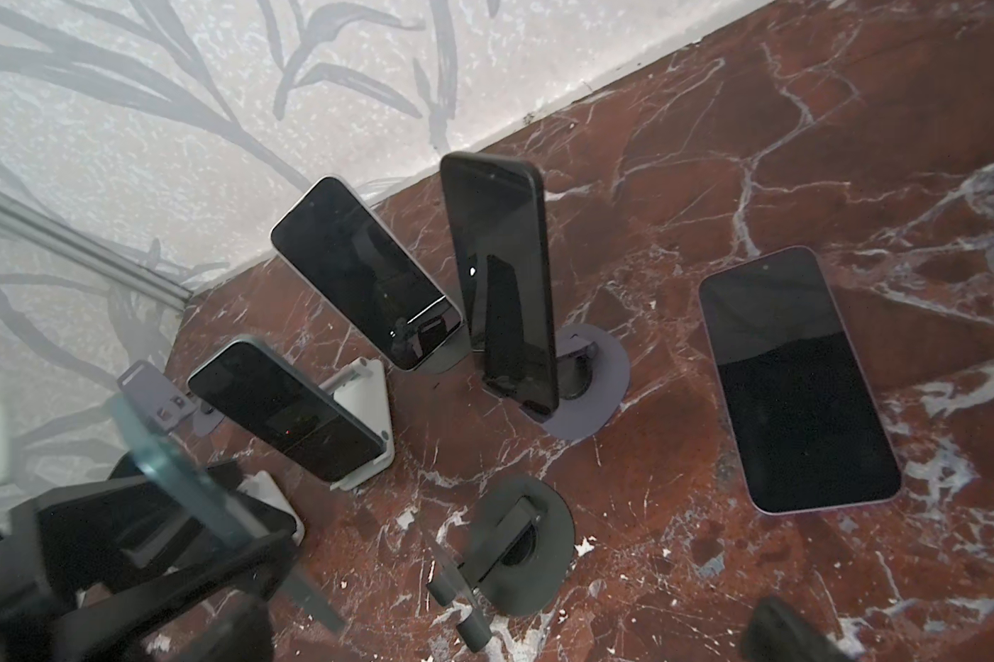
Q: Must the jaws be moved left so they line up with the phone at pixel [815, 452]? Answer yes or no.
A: no
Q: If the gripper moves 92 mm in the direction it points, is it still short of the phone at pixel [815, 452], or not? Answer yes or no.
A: yes
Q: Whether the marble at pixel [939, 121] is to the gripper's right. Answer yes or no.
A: yes
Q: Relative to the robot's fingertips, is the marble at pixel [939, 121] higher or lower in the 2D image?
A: higher
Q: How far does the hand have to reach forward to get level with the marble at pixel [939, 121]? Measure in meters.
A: 0.262 m
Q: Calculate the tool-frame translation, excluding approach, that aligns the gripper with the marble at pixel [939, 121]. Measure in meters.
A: 0.267 m right, then 0.072 m up
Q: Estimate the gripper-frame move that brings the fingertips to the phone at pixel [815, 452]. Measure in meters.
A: 0.166 m right, then 0.075 m down, then 0.145 m forward
